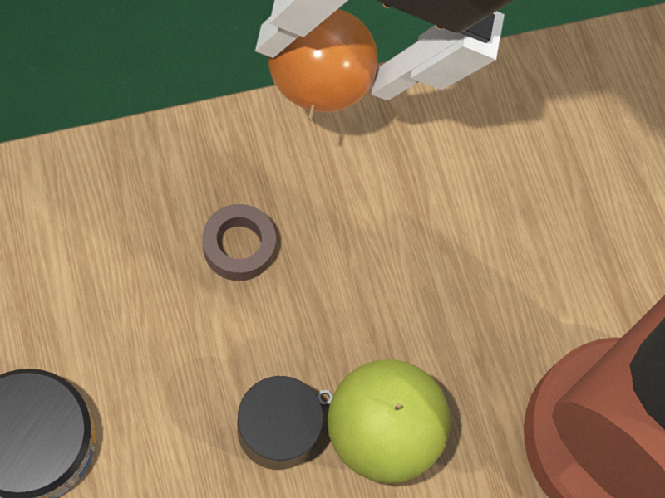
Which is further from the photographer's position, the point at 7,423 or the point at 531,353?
the point at 531,353

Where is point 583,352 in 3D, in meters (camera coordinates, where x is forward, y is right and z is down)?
(0.768, 0.172, 0.071)

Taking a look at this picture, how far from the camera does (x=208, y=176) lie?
0.828 meters

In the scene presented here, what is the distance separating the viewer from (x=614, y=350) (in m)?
0.675

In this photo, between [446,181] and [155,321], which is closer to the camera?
[155,321]

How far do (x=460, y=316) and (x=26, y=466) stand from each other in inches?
12.42

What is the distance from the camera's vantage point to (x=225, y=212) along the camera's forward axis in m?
0.799

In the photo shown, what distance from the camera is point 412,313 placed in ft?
2.638

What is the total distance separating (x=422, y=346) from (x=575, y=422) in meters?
0.156

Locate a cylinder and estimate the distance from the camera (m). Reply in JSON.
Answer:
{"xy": [279, 422], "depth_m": 0.729}

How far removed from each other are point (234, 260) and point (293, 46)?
0.527ft

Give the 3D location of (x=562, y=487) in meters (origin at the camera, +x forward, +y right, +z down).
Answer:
(0.736, 0.151, 0.157)

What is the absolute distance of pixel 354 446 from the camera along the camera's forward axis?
27.84 inches

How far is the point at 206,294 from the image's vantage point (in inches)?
31.34

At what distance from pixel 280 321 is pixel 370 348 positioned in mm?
66

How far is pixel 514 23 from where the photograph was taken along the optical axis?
63.08 inches

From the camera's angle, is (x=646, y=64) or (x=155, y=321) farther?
(x=646, y=64)

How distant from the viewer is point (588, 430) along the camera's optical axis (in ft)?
2.163
